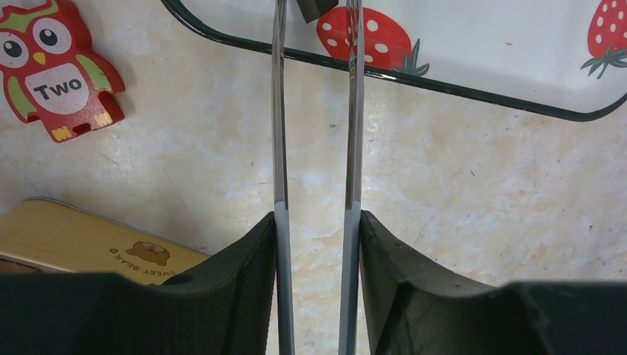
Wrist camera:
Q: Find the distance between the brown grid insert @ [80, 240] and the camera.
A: around 19.2 centimetres
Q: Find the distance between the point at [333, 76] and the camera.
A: around 22.0 centimetres
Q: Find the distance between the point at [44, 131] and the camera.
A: around 19.8 centimetres
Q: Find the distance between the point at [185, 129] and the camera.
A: around 21.3 centimetres
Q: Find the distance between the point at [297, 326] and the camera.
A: around 28.8 centimetres
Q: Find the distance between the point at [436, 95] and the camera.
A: around 23.8 centimetres
